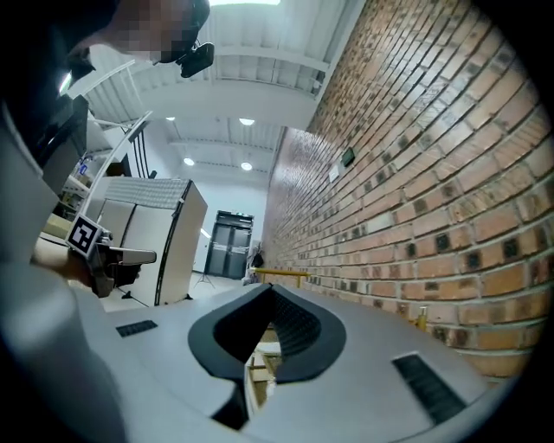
the point at (328,183) depth estimate	86 centimetres
the point at (328,183) to the point at (165,153) straight line	730 centimetres
the point at (165,153) or the point at (331,286) in front	the point at (331,286)
farthest of the point at (238,245) and the point at (215,106)	the point at (238,245)
estimated depth of the point at (216,211)	619 centimetres
camera-to-point at (251,208) distance	661 centimetres
the point at (331,286) distance from the point at (251,208)	622 centimetres
